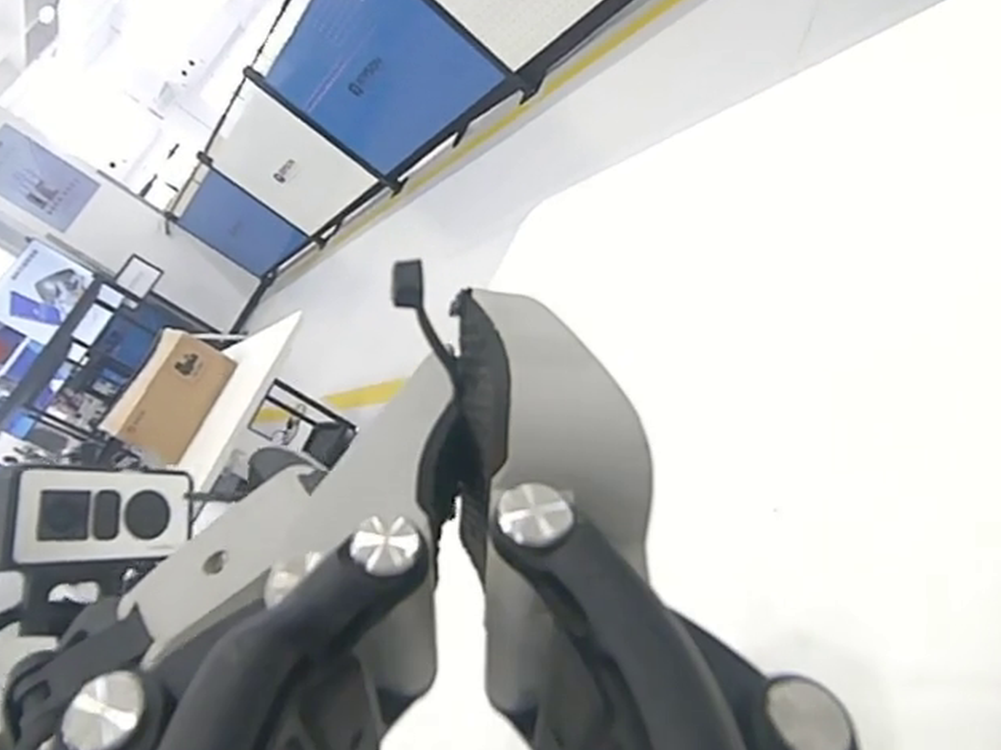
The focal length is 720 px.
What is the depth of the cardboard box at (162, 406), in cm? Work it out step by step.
Physical size ≈ 29.8 cm
Edges: (134, 449), (204, 344)
Apparent size = sqrt((204 - 134)^2 + (449 - 344)^2) = 126 px
Distance from the camera = focal length * physical size / apparent size = 720 * 29.8 / 126 = 170.3 cm
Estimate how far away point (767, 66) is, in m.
1.851
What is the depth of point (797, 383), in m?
0.330
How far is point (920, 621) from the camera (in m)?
0.237
